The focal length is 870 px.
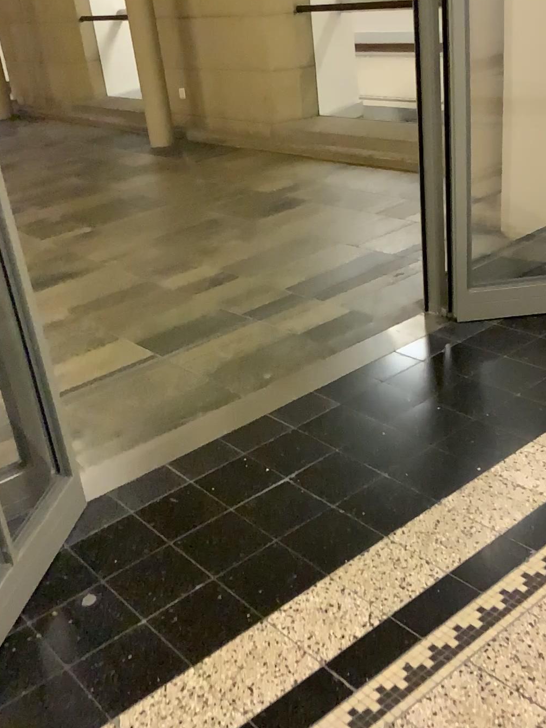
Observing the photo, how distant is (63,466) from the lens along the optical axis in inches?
96.0

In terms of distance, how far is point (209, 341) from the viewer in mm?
3448

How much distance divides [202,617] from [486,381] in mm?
1316

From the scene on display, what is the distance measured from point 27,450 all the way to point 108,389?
854mm

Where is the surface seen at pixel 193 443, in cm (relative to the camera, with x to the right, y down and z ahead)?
(-25, 25, 274)

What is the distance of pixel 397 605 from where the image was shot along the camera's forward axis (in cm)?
198

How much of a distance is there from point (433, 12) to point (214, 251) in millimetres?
1887

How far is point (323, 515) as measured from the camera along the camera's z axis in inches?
91.8

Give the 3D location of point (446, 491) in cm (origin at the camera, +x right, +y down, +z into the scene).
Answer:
(47, 35, 235)

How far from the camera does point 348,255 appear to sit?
166 inches

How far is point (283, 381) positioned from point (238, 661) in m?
1.30

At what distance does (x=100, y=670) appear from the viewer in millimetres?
1904

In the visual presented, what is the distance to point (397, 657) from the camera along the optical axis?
1836mm

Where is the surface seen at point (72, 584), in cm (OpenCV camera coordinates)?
(-50, 55, 217)

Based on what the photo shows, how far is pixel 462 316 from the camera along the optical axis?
3299mm

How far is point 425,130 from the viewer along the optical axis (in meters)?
3.12

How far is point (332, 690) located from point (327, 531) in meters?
0.54
